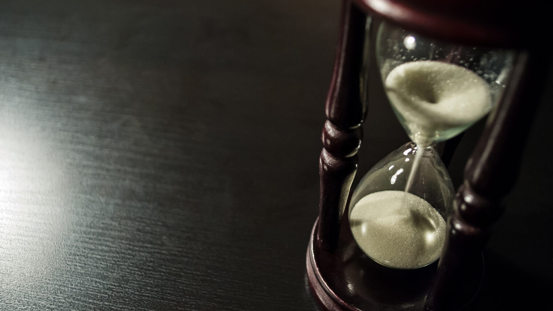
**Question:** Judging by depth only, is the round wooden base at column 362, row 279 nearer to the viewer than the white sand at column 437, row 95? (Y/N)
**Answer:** N

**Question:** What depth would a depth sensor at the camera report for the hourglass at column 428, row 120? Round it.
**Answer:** 29cm

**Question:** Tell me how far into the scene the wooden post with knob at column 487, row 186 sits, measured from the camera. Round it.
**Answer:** 25cm

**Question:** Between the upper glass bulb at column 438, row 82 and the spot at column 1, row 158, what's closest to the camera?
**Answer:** The upper glass bulb at column 438, row 82

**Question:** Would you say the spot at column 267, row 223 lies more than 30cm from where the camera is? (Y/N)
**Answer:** Y

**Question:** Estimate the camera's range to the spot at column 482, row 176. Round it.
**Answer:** 25cm

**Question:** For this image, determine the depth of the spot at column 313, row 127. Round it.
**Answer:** 48cm

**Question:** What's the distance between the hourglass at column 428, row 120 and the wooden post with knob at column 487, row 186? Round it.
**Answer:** 4cm

